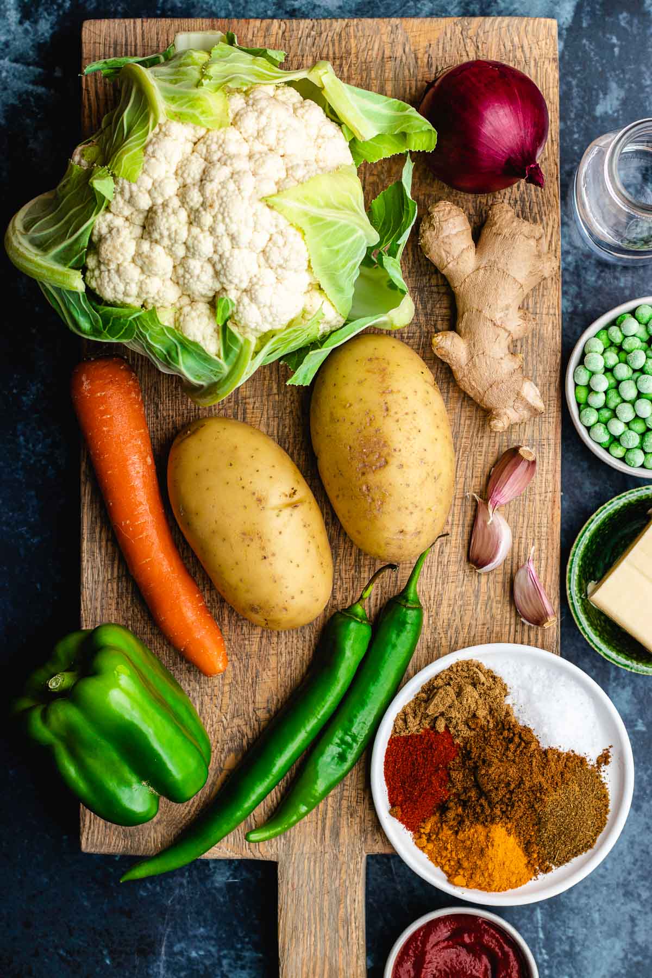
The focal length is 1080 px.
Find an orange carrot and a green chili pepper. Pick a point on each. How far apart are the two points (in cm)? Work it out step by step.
Orange carrot: pixel (142, 507), depth ≈ 52.3 cm
Green chili pepper: pixel (277, 738), depth ≈ 52.6 cm
Offset in the image plane ≈ 13.0 cm
Depth offset = 52.6 − 52.3 = 0.3 cm
Straight-line distance = √(offset in the image plane² + depth offset²) = √(13.0² + 0.3²) = 13.0 cm
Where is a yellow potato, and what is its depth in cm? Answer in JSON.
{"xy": [382, 445], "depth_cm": 49.1}
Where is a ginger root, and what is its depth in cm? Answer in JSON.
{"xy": [488, 304], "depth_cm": 51.6}
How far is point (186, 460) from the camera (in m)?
0.505
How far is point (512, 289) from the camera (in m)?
0.517
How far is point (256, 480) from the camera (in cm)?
49.7
